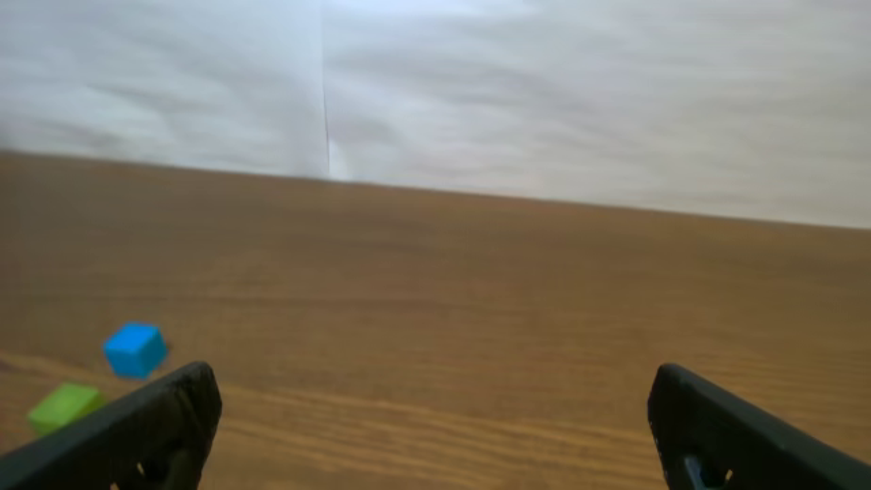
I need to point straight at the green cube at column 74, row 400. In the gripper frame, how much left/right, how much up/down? In the gripper's frame, pointing the fingers straight at the green cube at column 74, row 400 calls for a shift of 8.8 in left and 5.4 in down.
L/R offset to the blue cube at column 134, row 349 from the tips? The arm's lateral step to align the jaws with the blue cube at column 134, row 349 is 8.6 in left.
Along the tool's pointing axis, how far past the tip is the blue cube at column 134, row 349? Along the gripper's pointing direction, the blue cube at column 134, row 349 lies ahead of the fingertips by 6.7 in.
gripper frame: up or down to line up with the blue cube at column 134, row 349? For pointing at the blue cube at column 134, row 349, the required vertical shift in the tool frame is down.
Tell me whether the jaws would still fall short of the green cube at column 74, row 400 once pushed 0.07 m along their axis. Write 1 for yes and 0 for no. 1
